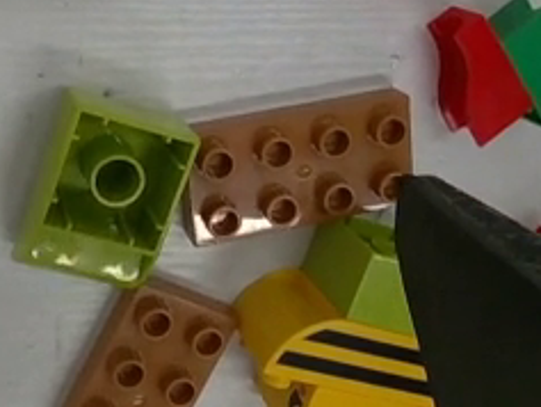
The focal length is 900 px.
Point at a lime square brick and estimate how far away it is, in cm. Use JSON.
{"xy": [115, 172], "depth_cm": 22.1}
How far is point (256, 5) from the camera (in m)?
0.233
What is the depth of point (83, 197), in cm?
22.4
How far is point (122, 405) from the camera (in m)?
0.244
